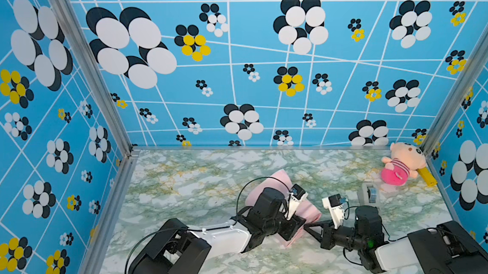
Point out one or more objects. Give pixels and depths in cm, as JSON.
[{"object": "pink plush pig toy", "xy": [405, 161], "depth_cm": 109.5}]
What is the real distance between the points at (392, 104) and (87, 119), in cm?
104.1
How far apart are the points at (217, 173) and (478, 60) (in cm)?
90.5
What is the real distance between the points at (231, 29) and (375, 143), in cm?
71.4
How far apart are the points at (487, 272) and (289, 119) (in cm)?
80.4
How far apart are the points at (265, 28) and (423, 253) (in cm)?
72.6
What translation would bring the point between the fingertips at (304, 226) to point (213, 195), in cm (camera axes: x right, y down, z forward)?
-29.4, -8.3, 14.5
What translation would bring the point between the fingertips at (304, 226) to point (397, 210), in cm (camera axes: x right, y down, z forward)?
32.7, -3.6, 10.5
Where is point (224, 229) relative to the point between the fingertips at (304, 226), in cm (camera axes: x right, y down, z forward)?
-20.7, -4.2, -30.1
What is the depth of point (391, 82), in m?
1.045
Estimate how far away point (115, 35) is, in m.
0.921
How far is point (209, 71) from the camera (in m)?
1.021
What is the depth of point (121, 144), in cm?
122.1
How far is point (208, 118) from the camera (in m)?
1.166
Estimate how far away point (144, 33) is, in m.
0.919
